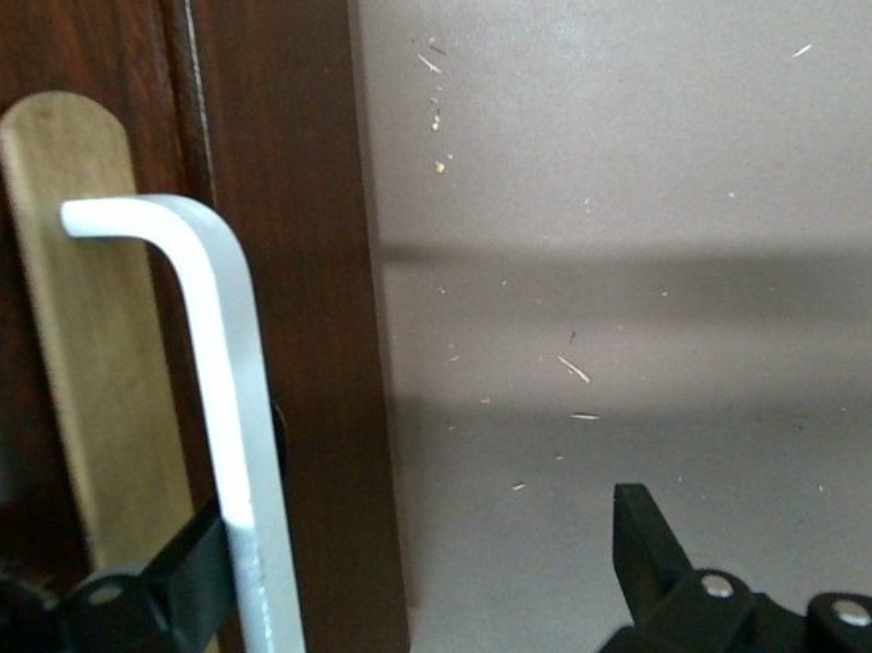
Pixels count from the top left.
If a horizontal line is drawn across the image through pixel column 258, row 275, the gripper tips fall below it.
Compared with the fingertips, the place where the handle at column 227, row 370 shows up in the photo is higher.
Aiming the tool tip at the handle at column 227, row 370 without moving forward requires 0.036m to the left and 0.049m up.
